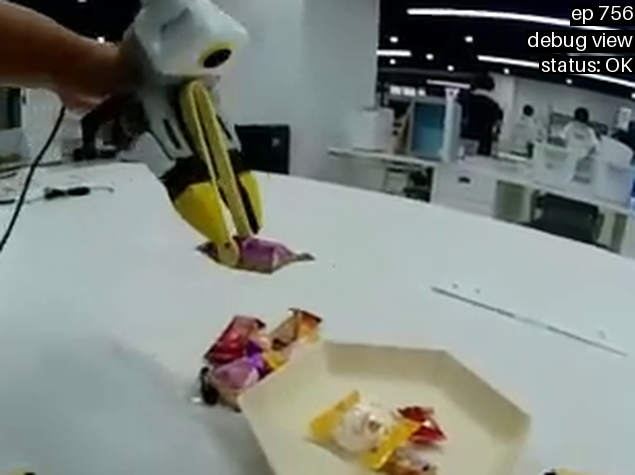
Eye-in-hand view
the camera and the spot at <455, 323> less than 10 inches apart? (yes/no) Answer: No.
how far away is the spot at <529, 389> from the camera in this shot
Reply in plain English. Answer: In this image, the depth of the spot at <529, 389> is roughly 14.8 inches.
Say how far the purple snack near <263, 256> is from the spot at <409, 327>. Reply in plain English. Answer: The distance from the purple snack near <263, 256> to the spot at <409, 327> is 10.0 inches.
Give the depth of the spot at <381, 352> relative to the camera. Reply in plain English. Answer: The spot at <381, 352> sits 15.0 inches from the camera.
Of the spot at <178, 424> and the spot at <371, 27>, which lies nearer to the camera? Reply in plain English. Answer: Of the spot at <178, 424> and the spot at <371, 27>, the camera is closer to the spot at <178, 424>.
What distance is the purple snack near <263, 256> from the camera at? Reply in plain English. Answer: The purple snack near <263, 256> lies at roughly 12.0 inches from the camera.
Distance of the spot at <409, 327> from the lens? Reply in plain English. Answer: Measured from the camera, the spot at <409, 327> is 19.4 inches away.
